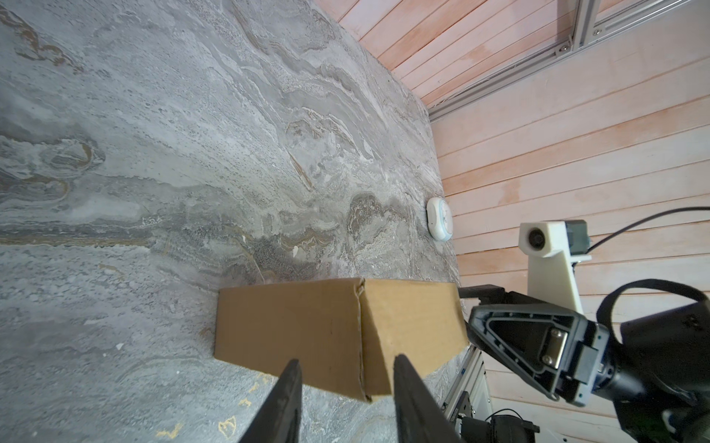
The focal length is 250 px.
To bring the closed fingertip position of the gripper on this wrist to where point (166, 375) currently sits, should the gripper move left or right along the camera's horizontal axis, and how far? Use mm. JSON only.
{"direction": "left", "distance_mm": 128}

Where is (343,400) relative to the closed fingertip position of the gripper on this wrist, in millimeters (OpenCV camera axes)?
(-4, 146, 210)

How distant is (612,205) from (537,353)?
652 millimetres

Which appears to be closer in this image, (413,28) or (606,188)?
(413,28)

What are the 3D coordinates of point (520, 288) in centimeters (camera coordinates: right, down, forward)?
(50.9, 16.7, 73.0)

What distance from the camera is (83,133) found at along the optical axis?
166mm

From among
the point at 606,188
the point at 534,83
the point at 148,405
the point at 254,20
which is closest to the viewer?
the point at 148,405

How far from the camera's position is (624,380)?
0.232 m

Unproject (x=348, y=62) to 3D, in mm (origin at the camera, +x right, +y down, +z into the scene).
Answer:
(2, -283, 454)

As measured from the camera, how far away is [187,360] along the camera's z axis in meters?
0.189

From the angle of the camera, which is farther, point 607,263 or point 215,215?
point 607,263

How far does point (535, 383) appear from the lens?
0.200 meters

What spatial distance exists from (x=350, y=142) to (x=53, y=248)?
13.87 inches

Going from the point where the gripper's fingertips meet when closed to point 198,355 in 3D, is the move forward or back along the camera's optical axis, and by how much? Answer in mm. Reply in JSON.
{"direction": "forward", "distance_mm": 100}

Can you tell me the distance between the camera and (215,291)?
0.212 meters

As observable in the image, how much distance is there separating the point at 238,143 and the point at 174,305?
151 mm

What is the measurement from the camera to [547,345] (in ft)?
0.675

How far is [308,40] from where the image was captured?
374mm

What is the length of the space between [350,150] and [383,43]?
28.7 centimetres

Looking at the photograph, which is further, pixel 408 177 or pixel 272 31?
pixel 408 177

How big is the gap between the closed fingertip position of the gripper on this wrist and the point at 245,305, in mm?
115

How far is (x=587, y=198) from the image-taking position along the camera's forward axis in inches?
24.94

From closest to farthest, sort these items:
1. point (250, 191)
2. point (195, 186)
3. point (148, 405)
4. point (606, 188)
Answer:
point (148, 405), point (195, 186), point (250, 191), point (606, 188)

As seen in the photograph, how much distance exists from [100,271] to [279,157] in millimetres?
185

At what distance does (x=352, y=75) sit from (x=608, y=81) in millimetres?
640

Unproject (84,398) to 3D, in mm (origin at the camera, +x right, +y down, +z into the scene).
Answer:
(-155, 94, 146)

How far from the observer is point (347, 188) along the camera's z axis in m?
0.385
